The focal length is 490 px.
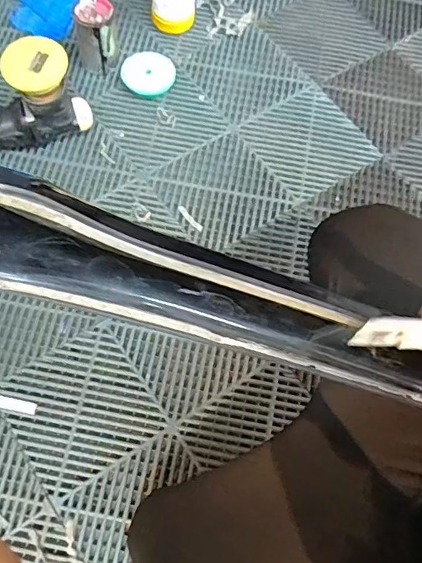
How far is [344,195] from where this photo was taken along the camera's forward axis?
0.909m

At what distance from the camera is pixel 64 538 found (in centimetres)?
61.7

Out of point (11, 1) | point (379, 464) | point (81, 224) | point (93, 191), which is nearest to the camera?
point (81, 224)

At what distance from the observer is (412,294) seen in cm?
45.0

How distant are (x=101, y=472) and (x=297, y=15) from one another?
95.1 centimetres

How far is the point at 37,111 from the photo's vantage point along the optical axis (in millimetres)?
829

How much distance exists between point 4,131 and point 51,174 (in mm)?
98

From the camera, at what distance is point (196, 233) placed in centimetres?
84.7

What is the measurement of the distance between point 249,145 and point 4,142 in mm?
424

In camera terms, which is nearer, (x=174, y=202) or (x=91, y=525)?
(x=91, y=525)

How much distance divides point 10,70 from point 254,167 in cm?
42.3

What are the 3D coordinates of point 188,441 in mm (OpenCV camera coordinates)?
(-33, 233, 694)

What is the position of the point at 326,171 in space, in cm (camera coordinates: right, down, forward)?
(20.5, -19.2, 92.4)

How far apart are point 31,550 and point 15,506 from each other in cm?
6.3

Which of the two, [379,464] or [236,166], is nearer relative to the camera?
[379,464]

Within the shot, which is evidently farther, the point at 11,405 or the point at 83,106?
the point at 83,106

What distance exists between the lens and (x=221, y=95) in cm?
97.7

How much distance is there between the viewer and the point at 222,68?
100.3 cm

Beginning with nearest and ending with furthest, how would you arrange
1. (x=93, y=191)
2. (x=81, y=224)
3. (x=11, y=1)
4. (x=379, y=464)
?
(x=81, y=224)
(x=379, y=464)
(x=93, y=191)
(x=11, y=1)

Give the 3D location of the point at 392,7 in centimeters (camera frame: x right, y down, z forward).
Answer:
(36.8, -55.2, 110.4)

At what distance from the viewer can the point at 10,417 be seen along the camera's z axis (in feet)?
2.243

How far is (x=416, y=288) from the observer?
450mm

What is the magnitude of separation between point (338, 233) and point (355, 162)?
486 millimetres
